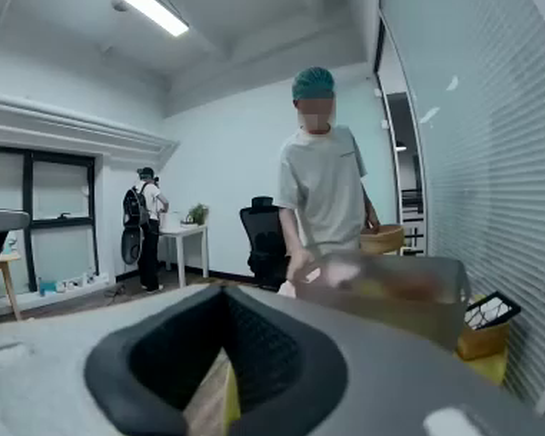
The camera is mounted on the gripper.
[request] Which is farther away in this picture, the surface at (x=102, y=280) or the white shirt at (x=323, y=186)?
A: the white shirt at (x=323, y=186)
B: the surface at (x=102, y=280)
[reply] B
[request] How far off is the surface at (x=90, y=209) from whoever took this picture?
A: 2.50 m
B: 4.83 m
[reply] A
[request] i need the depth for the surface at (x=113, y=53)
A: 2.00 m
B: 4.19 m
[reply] A
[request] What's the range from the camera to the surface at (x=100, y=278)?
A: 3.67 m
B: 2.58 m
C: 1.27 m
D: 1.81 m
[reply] B
